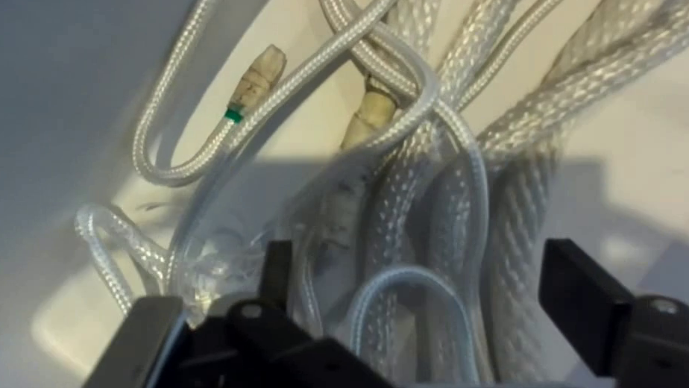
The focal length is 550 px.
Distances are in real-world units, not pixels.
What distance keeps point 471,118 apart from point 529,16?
0.154ft

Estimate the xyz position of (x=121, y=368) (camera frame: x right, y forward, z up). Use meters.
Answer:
(-0.040, 0.095, -0.031)

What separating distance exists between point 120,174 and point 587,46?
191mm

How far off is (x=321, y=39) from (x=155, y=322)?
15.0cm

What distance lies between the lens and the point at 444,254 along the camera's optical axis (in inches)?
8.28

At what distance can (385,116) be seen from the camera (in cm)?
21.9

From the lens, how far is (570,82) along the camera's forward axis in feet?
0.688

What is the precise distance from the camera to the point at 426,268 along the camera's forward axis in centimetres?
21.1

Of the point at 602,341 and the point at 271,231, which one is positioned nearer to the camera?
the point at 602,341

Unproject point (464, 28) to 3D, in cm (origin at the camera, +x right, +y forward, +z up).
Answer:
(4.7, 22.1, 6.6)

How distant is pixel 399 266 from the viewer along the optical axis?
0.684 ft

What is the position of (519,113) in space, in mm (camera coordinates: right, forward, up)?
(67, 213, 31)

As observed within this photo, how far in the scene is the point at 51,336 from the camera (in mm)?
223

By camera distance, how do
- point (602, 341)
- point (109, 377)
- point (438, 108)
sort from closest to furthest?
1. point (109, 377)
2. point (602, 341)
3. point (438, 108)

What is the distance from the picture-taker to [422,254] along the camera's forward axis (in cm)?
22.0

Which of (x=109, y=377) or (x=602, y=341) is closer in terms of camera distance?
(x=109, y=377)

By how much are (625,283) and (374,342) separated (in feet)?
0.345

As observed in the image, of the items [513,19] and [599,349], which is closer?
[599,349]

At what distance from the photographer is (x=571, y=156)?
0.226 metres

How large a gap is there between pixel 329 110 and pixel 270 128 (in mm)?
26

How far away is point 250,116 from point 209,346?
0.124 meters

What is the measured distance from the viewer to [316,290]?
0.729 feet

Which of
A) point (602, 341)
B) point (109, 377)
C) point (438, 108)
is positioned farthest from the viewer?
point (438, 108)
